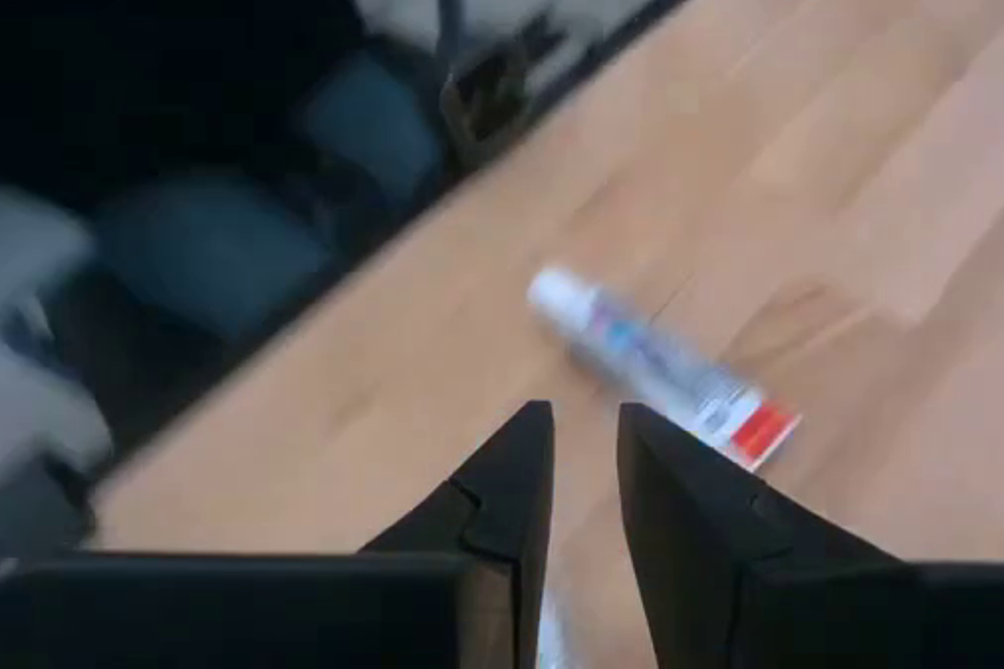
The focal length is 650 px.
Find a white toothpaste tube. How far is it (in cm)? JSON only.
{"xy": [687, 388], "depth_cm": 20.8}
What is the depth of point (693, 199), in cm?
27.5
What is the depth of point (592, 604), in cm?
18.8
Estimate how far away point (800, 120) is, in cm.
29.0
